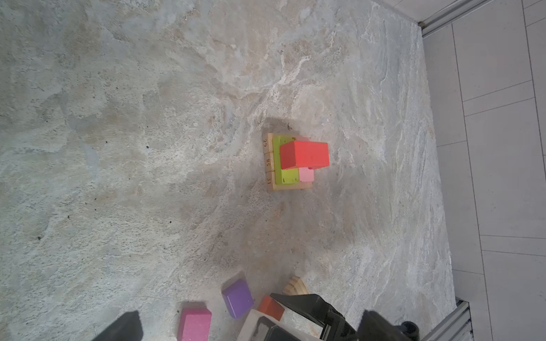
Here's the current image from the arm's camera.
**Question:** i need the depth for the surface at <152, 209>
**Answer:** Roughly 237 mm

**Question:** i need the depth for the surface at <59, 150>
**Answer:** Roughly 197 mm

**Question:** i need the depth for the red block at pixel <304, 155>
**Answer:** Roughly 303 mm

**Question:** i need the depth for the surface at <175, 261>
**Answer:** Roughly 242 mm

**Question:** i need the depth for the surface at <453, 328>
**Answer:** Roughly 605 mm

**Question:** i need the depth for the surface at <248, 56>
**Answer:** Roughly 342 mm

